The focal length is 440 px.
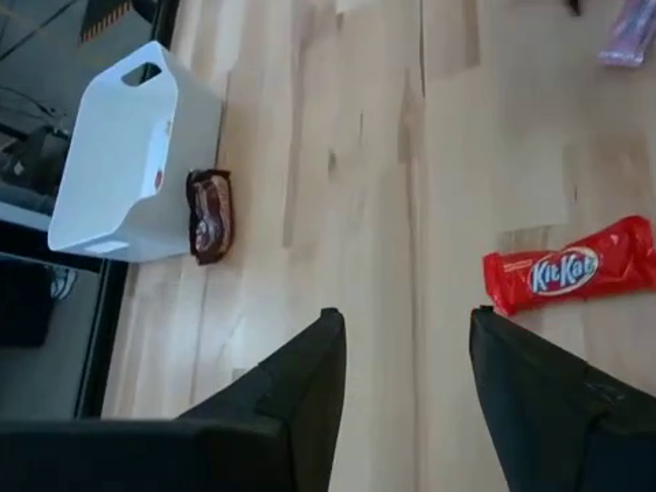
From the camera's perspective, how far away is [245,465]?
0.149 feet

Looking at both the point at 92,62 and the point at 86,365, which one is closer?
the point at 86,365

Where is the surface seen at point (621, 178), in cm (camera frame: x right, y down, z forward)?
(16.0, -3.7, 22.7)

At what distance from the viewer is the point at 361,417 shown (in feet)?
0.93

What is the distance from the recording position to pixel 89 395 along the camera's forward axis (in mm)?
459

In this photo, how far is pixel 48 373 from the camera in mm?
2352

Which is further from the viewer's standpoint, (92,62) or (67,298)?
(92,62)

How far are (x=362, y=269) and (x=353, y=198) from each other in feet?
0.19

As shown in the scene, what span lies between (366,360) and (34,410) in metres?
2.62

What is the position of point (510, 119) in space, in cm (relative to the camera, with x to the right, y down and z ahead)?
(11.8, -8.2, 27.7)

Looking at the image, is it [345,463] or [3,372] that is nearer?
[345,463]

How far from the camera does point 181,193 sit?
41.5 cm

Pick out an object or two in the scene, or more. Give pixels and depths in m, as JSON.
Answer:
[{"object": "red KitKat", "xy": [577, 267], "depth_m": 0.213}]

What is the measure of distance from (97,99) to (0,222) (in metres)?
1.47

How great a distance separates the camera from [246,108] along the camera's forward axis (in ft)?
1.50

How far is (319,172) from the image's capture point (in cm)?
36.8

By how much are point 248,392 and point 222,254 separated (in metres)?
0.35

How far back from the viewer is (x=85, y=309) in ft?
7.59
